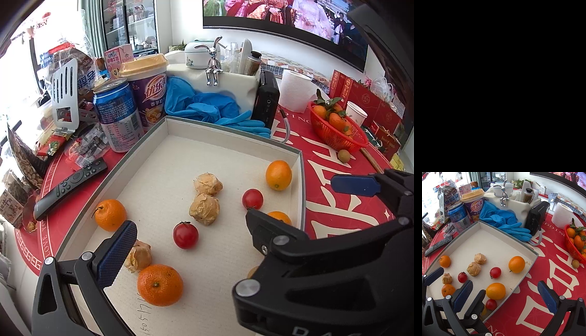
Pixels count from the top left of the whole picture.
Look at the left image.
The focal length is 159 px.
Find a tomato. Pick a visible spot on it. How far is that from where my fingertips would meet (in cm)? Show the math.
Where the fingertips would meet: pixel (202, 218), depth ≈ 13.1 cm
Tomato: pixel (186, 235), depth ≈ 13.0 cm
Forward = object depth - fingertip depth = 13.0 - 13.1 = -0.1 cm
Right of the fingertips ≈ -1.4 cm
Down from the fingertips ≈ 1.5 cm
Total distance = √(forward² + right² + down²) = √((-0.1)² + (-1.4)² + 1.5²) = 2.1 cm
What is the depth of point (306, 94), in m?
0.29
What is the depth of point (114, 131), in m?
0.20
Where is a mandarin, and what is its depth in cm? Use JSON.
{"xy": [159, 284], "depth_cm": 9.5}
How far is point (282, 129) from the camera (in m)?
0.28
